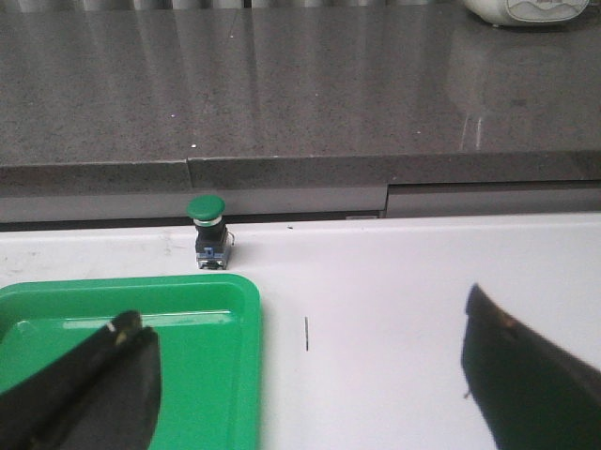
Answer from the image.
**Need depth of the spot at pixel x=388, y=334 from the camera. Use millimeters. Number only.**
430

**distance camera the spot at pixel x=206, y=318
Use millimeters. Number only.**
447

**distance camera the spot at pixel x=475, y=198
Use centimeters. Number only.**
55.9

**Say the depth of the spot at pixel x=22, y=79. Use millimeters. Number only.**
685

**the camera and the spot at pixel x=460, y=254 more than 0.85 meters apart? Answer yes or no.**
No.

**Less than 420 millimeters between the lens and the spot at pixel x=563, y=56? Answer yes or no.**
No.

